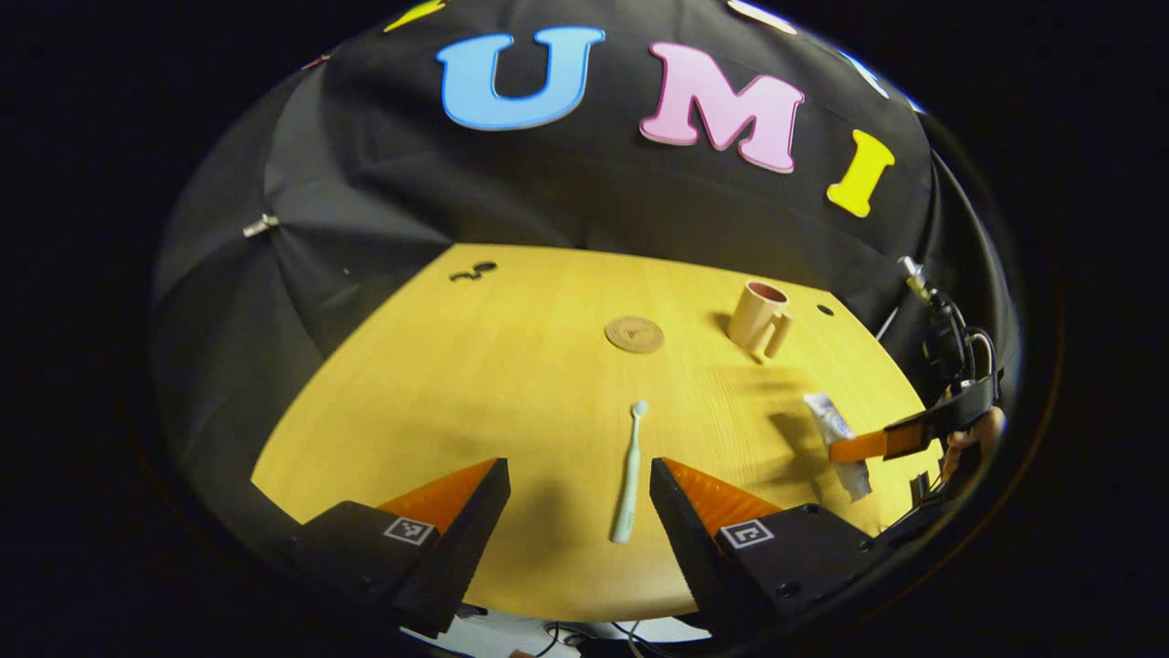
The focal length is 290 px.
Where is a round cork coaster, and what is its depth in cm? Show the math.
Location: (634, 334)
Edge pixels: (605, 335), (663, 335)
Apparent size = 663 − 605 = 58 px
True size ≈ 8.8 cm
Depth = focal length × true size / apparent size = 290 × 8.8 / 58 = 44.0 cm
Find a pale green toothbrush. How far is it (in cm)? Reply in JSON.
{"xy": [631, 471], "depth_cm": 24.3}
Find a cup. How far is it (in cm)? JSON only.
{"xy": [756, 315], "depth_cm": 38.2}
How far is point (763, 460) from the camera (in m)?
0.25
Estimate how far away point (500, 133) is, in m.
0.42
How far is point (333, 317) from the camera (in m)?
0.52
